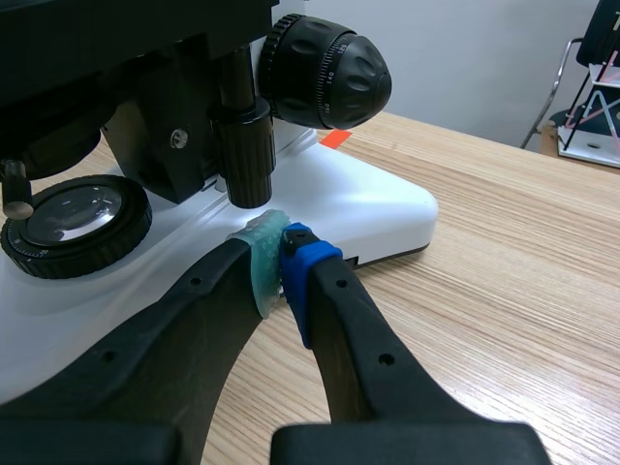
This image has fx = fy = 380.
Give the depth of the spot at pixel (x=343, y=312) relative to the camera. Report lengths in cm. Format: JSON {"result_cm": 8.2}
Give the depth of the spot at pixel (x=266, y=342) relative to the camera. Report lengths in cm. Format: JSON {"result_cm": 22.8}
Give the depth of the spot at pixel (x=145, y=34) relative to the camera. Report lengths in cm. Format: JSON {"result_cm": 10.5}
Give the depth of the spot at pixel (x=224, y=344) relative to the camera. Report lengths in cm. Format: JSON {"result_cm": 9.9}
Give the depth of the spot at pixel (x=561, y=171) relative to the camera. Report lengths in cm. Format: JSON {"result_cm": 35.4}
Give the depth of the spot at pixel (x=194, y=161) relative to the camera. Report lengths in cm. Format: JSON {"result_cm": 20.0}
